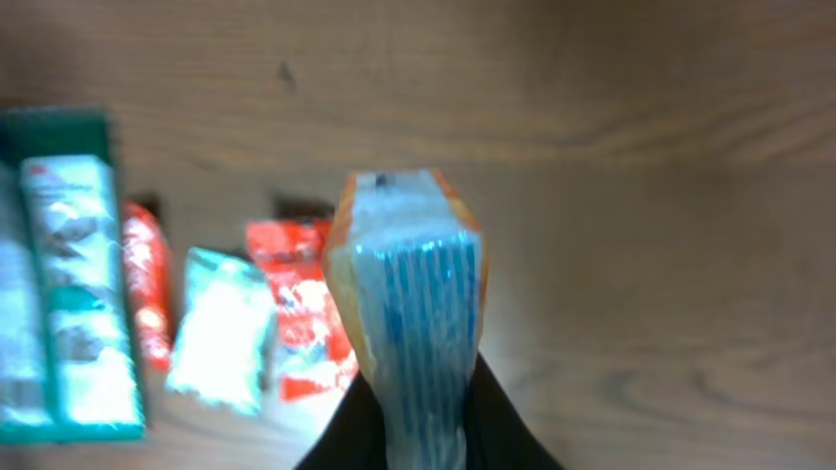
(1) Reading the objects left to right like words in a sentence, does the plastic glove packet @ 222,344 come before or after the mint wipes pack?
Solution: after
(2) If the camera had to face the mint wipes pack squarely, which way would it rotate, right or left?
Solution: left
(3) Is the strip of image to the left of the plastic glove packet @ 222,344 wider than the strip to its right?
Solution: no
